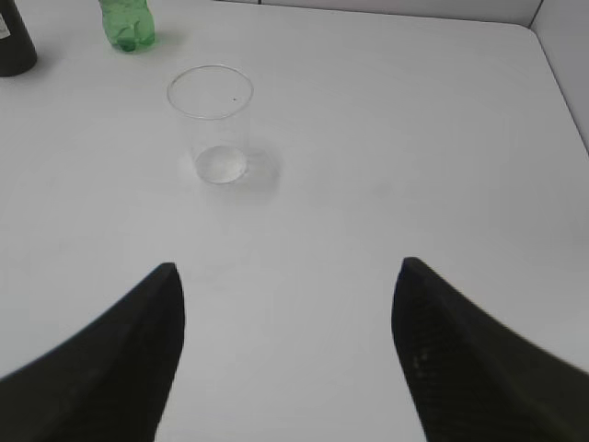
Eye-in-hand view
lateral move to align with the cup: 2.9 in to the left.
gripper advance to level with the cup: 13.5 in.
